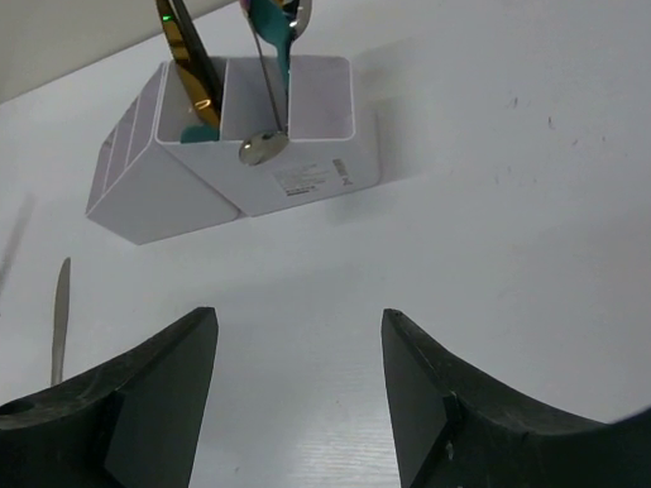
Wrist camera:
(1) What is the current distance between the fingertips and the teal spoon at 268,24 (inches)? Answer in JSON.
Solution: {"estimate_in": 13.1}
